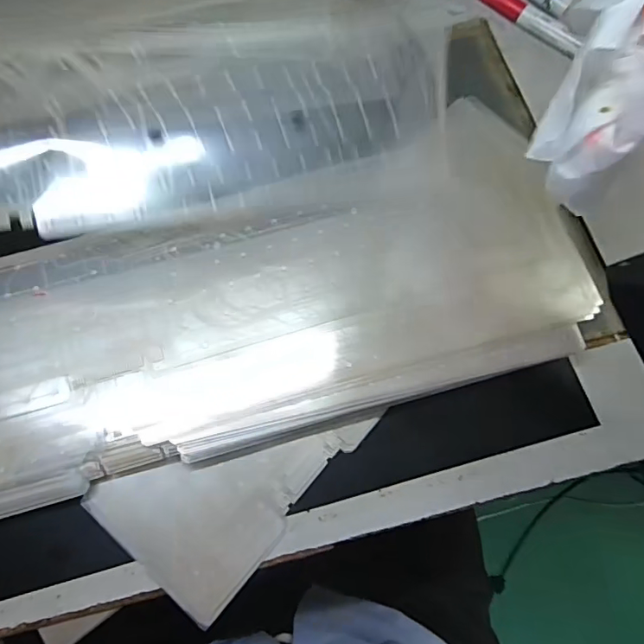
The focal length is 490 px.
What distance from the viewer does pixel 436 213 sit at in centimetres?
36.0

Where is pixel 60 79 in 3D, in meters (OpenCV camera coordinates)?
(-0.161, -0.150, 0.281)

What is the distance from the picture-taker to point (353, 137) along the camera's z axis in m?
0.340

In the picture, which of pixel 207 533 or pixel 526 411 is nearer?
pixel 207 533

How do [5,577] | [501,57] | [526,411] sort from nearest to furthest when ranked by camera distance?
1. [5,577]
2. [526,411]
3. [501,57]

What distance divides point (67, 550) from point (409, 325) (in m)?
0.263

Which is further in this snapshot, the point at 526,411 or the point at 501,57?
the point at 501,57

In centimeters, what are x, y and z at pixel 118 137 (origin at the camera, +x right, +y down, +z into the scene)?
(-13.2, -11.9, 30.0)

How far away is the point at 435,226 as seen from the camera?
358 millimetres

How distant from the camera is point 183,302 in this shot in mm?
314

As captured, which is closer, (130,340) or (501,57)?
(130,340)

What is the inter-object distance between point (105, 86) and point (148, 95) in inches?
1.03

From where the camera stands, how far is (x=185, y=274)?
0.322 metres

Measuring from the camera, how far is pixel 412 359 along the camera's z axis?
1.088 feet

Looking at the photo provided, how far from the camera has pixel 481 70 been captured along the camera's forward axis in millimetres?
460

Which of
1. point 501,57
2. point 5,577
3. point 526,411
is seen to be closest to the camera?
point 5,577

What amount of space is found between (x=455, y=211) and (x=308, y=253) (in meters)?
0.108

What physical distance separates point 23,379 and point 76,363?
1.36 inches

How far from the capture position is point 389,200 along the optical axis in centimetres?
35.5

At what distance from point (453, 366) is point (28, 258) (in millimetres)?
296

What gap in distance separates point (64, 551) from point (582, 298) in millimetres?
377

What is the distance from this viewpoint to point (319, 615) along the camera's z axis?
462 millimetres

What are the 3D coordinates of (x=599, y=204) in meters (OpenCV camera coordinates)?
(0.226, -0.099, 0.458)
